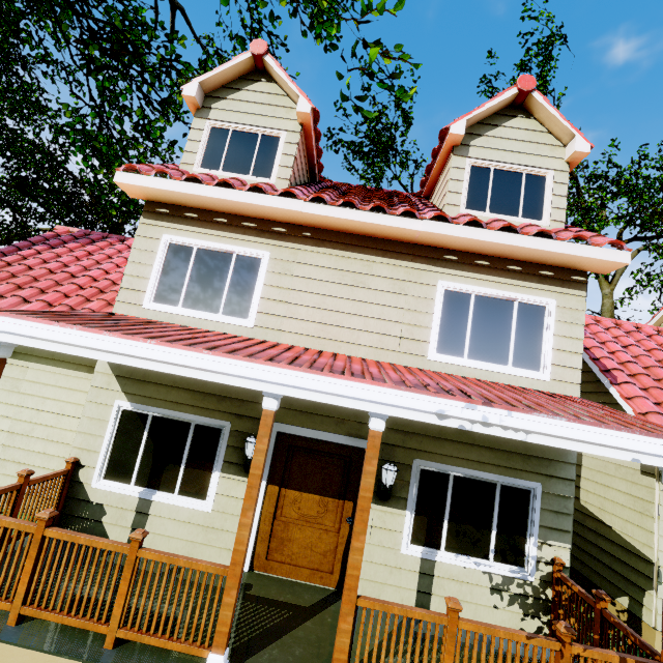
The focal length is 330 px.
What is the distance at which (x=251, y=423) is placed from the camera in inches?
214

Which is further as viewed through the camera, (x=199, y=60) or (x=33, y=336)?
(x=199, y=60)

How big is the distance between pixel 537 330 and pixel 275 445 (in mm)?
4805

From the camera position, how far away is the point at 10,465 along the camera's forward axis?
6.29m

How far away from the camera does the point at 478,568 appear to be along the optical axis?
16.4ft

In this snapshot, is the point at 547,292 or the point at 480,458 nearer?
the point at 480,458

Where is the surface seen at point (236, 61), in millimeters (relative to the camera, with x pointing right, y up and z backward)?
(-1798, 5120, -6289)

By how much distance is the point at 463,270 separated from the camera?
228 inches

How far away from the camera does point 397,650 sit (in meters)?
4.04

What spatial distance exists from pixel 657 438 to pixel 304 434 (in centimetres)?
428

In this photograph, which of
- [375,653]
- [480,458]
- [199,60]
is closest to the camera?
[375,653]

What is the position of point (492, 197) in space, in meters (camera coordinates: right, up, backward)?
(2.94, 2.45, -6.05)

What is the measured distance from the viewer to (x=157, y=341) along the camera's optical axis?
143 inches

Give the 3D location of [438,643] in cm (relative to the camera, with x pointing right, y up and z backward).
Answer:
(138, -403, -428)

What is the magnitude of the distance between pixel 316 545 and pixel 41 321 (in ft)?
15.7

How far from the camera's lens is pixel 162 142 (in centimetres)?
1328

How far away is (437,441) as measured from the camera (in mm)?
5320

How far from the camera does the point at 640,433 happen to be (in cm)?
335

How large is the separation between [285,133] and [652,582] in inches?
410

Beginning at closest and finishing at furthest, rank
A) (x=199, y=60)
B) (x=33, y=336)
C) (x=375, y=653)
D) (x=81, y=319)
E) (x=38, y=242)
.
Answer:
1. (x=375, y=653)
2. (x=33, y=336)
3. (x=81, y=319)
4. (x=38, y=242)
5. (x=199, y=60)

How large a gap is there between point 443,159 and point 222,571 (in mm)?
7493

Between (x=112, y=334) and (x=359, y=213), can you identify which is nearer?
(x=112, y=334)

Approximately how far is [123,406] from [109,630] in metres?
3.06
